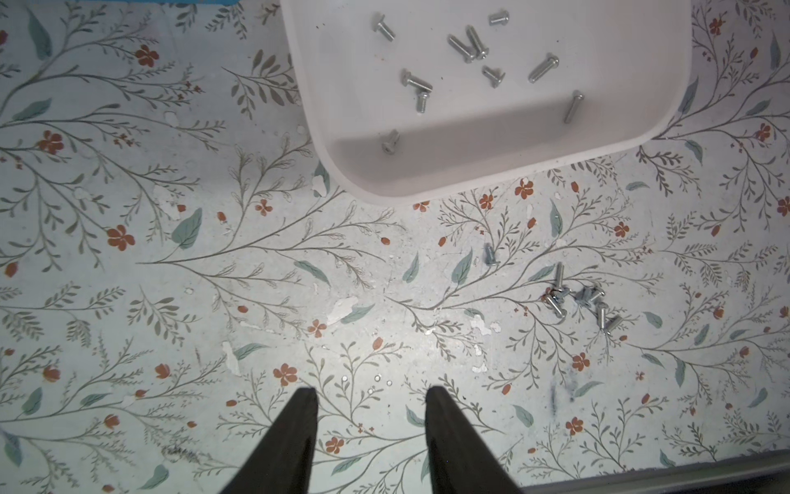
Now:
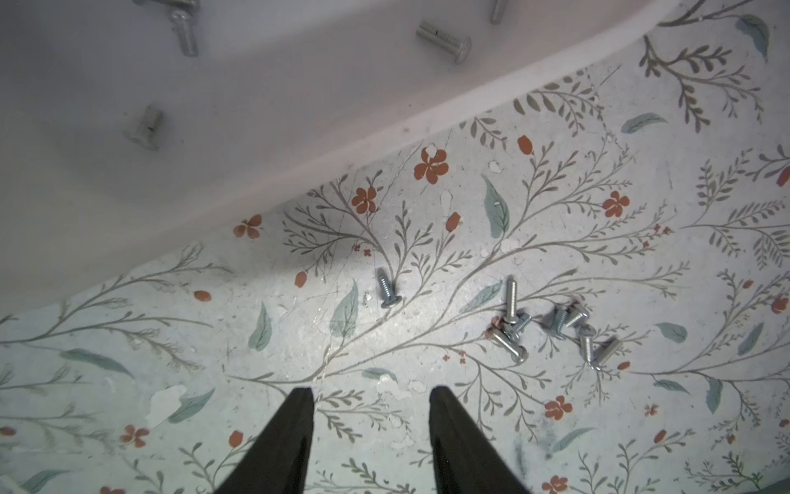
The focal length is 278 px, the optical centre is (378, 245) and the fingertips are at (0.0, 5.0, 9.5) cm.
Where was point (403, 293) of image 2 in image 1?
[497, 261]
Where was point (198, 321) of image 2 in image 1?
[378, 256]
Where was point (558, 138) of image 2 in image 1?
[592, 186]
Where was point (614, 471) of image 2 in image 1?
[614, 422]
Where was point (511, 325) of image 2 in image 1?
[559, 292]
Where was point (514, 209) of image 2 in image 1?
[565, 222]
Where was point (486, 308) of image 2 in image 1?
[543, 280]
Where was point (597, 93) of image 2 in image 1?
[614, 166]
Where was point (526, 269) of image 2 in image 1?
[569, 259]
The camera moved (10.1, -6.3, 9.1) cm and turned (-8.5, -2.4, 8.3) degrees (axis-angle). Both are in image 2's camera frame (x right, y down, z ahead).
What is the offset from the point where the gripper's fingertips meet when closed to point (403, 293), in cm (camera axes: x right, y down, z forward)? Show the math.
Match in image 1: (497, 261)
Lens distortion: small
Without the rotation = (497, 261) rotated by (8.5, 2.4, -8.3) degrees = (510, 201)
Parallax in x = 510 − 403 = 107 px
Pixels from centre = 510 − 378 = 132 px
Depth = (focal length × move right − pixels from centre × move ahead) ÷ parallax = (278 × 10.1 − 132 × 9.1) ÷ 107 = (2807.8 − 1201.2) ÷ 107 = 1606.6 ÷ 107 = 15.0 cm
Right of the camera = (x − centre x) × depth ÷ focal length = (403 − 378) × 15.0 ÷ 278 = 1.3 cm
Down from the camera = (y − centre y) × depth ÷ focal length = (293 − 245) × 15.0 ÷ 278 = 2.6 cm
Offset = (right, down, depth) − fingertips = (1.3, 2.6, 15.0) − (0.0, 5.0, 9.5) = (1.3, -2.4, 5.5) cm
Between the fingers? no
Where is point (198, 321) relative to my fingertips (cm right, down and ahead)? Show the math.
Match in image 1: (378, 256)
Lens distortion: small
Without the rotation = (378, 256) rotated by (8.5, 2.4, -8.3) degrees = (388, 214)
Parallax in x = 388 − 198 = 190 px
Pixels from centre = 388 − 378 = 10 px
Depth = (focal length × move right − pixels from centre × move ahead) ÷ parallax = (278 × 10.1 − 10 × 9.1) ÷ 190 = (2807.8 − 91) ÷ 190 = 2716.8 ÷ 190 = 14.3 cm
Right of the camera ≈ -9.3 cm
Down from the camera ≈ 3.7 cm
Offset = (right, down, depth) − fingertips = (-9.3, 3.7, 14.3) − (0.0, 5.0, 9.5) = (-9.3, -1.3, 4.8) cm
Between the fingers? no
